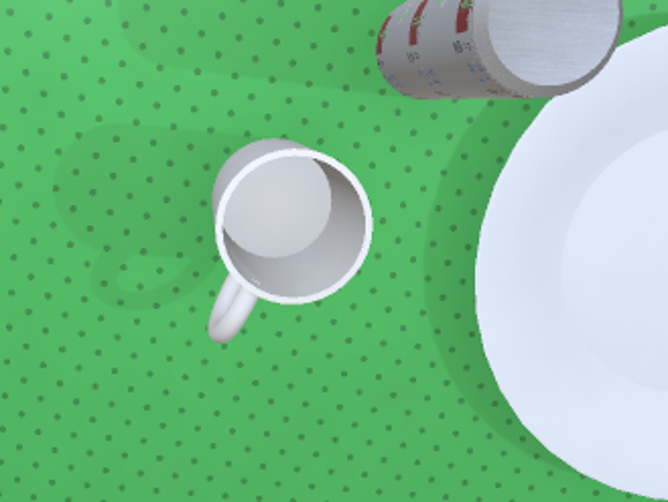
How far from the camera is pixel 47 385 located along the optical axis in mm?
364

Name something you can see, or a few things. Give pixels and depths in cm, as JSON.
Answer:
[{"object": "mug", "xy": [285, 228], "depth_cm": 36.8}, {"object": "can", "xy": [506, 27], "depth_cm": 23.5}]

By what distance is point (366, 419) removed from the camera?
406 mm

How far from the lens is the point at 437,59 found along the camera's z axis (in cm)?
27.6

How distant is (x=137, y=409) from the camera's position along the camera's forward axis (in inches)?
14.86

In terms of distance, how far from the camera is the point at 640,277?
41.4 centimetres

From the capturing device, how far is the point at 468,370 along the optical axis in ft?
1.349

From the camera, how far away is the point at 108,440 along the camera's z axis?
378mm
